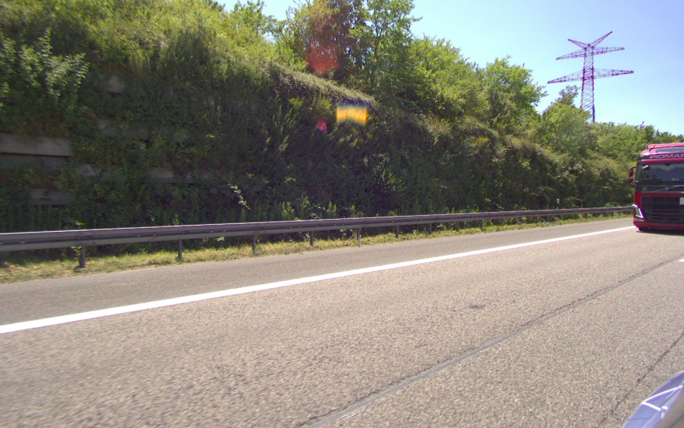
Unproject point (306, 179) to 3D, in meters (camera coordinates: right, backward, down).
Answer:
(-1.32, -15.41, -1.24)

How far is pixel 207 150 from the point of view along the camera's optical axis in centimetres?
1277

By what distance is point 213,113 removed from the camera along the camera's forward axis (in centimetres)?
1319

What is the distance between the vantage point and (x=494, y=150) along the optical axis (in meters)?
26.0

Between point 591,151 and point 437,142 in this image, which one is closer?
point 437,142

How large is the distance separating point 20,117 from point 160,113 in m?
3.44

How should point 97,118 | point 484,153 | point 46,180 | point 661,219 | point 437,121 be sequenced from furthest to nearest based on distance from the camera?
1. point 484,153
2. point 437,121
3. point 661,219
4. point 97,118
5. point 46,180

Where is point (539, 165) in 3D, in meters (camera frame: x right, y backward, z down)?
(13.98, -30.25, -3.31)

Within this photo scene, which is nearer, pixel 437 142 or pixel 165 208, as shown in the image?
pixel 165 208

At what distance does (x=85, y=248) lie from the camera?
8.21 metres

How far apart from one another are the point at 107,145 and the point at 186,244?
3.34 metres

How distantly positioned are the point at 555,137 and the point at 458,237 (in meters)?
26.9

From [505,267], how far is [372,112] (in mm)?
11289

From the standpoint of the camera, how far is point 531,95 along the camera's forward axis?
1427 inches

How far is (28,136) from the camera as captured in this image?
9675 mm

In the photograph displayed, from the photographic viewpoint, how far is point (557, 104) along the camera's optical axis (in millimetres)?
43920

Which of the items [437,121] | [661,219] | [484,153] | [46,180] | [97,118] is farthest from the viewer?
[484,153]

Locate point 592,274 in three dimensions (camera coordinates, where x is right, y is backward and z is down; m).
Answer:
(4.68, -8.11, 1.07)

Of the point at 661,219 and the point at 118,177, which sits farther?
the point at 661,219

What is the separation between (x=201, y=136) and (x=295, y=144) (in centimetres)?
361

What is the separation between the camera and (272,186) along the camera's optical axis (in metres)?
14.8

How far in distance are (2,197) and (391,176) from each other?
1311cm

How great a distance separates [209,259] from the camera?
9244 millimetres
